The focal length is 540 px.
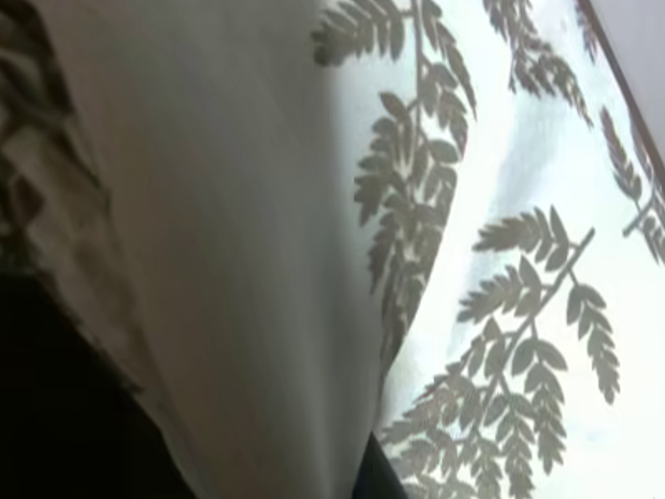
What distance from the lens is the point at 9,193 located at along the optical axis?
9.3 centimetres

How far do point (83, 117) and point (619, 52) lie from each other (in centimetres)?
38.8

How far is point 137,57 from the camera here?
0.372 ft

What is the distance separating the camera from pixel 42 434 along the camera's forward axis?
91mm

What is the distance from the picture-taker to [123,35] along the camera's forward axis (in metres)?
0.112

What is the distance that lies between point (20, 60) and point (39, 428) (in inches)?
2.62

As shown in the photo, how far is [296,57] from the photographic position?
5.97 inches

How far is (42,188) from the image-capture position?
0.097 meters

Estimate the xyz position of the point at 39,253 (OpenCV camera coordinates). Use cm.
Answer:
(-5.4, 0.1, 9.6)

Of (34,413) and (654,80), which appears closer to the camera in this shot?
(34,413)

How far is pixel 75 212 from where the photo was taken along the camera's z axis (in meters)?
0.100

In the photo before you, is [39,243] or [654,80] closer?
[39,243]

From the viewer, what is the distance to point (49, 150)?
0.322 ft

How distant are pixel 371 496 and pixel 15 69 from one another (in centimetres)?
9.4

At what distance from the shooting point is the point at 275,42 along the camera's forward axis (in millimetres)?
147

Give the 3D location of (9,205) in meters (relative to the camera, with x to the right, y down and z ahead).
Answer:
(-0.058, -0.008, 0.093)

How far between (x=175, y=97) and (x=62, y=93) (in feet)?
0.082

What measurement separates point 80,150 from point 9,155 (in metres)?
0.013

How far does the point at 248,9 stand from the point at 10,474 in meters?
0.120

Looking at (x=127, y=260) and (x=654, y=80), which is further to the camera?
(x=654, y=80)

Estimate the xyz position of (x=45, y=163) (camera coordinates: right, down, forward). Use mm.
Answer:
(-53, -16, 97)
